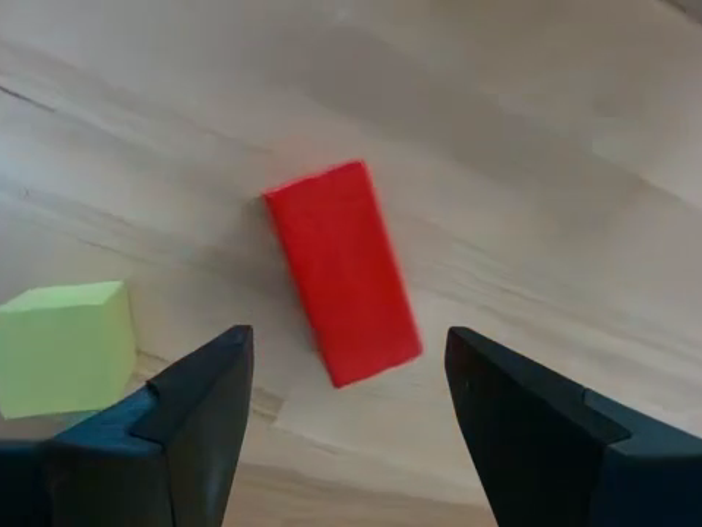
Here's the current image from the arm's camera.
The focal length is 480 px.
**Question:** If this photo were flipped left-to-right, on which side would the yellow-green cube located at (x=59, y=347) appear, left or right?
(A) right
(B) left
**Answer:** (A) right

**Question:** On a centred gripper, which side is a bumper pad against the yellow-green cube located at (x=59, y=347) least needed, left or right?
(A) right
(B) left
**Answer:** (A) right

